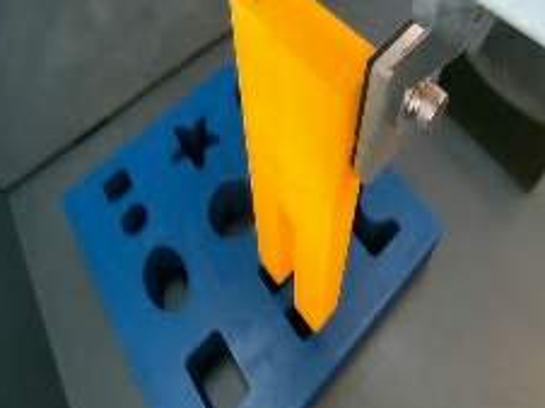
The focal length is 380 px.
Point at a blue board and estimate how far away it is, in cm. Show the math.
Position in the image: (167, 237)
Opposite edges: (98, 169), (337, 369)
Size in pixels = sqrt((337 - 98)^2 + (369 - 169)^2) = 312 px
True size: about 23.9 cm
Distance from the camera = focal length * true size / size in pixels = 380 * 23.9 / 312 = 29.1 cm
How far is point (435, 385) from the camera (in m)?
0.295
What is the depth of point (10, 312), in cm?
30.5
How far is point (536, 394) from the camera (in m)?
0.288
